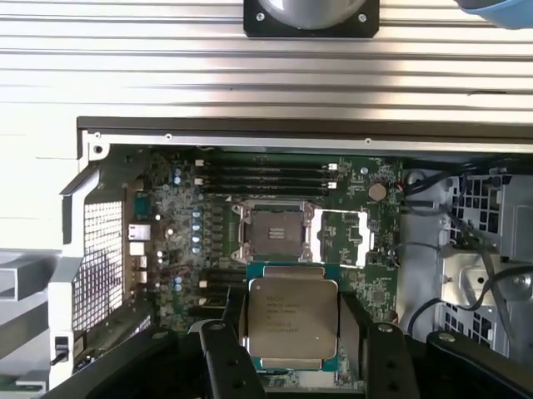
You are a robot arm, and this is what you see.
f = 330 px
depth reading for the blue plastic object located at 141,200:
15 inches
